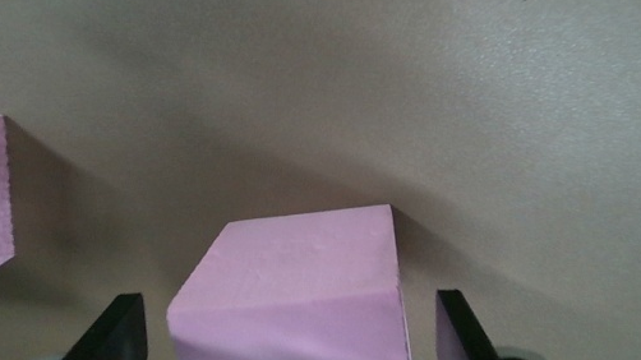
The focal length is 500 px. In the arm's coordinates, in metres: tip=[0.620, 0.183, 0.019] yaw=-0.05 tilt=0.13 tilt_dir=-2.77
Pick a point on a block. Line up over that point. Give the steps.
Block: at (296, 314)
Going straight down, the gripper lands at: (292, 298)
Gap right in the picture ≈ 0.009 m
Gap up in the picture ≈ 0.019 m (measured parallel to the ground, though from here the point appears below the landing spot)
Picture right, in the arm's axes = (cos(yaw), sin(yaw)) = (cos(-0.05), sin(-0.05)) = (0.999, -0.050)
Picture up, in the arm's axes = (-sin(yaw), cos(yaw)) = (0.050, 0.999)
Move = gap right × picture right + gap up × picture up = 0.009 × (0.999, -0.050) + 0.019 × (0.050, 0.999) = (0.010, 0.019) m
Target = tip + move = (0.620, 0.183) + (0.010, 0.019) = (0.630, 0.202) m
Distance to move = √(0.010² + 0.019²) = 0.021 m
Lined up before the move (within 0.02 m)? 0.021 ≥ 0.02, so no
